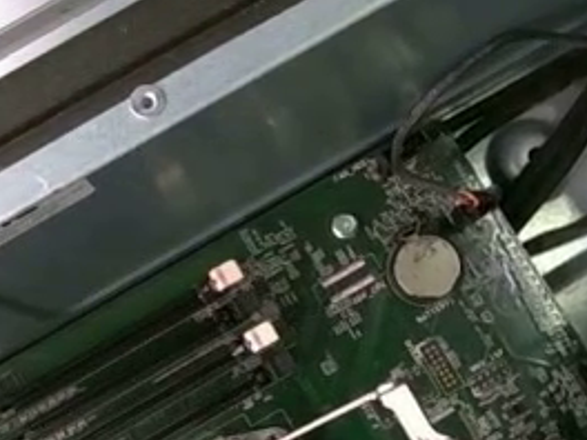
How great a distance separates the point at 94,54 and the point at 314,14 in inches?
1.27

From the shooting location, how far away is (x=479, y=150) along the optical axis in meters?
0.298

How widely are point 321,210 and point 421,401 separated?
6.6 centimetres

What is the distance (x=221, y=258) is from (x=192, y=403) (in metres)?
0.045

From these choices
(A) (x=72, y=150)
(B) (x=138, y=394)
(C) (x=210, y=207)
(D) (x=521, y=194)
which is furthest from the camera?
(D) (x=521, y=194)

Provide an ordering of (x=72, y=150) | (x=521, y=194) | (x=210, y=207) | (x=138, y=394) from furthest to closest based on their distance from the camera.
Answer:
(x=521, y=194) → (x=138, y=394) → (x=210, y=207) → (x=72, y=150)

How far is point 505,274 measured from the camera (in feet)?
0.903

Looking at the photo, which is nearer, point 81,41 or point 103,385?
point 81,41

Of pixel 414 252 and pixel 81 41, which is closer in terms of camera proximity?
pixel 81 41

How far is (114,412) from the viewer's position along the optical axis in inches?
10.33

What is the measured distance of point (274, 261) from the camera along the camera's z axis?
27.3 cm

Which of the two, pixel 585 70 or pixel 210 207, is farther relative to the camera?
pixel 585 70

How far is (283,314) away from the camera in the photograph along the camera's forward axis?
0.271 metres

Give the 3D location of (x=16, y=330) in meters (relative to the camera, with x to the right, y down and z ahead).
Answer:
(-0.079, 0.031, 0.245)

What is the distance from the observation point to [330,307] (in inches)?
10.69

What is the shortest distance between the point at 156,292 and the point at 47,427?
0.174ft

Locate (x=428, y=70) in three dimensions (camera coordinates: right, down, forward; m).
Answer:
(0.033, -0.037, 0.222)

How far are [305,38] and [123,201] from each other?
6.5 cm

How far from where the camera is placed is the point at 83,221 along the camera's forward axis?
18.0 centimetres

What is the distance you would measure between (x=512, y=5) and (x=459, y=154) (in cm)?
8.2

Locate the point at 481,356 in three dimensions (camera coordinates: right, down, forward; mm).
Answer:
(57, 42, 270)

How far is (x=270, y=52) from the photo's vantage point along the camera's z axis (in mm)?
129

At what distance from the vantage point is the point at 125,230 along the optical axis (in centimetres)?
20.6
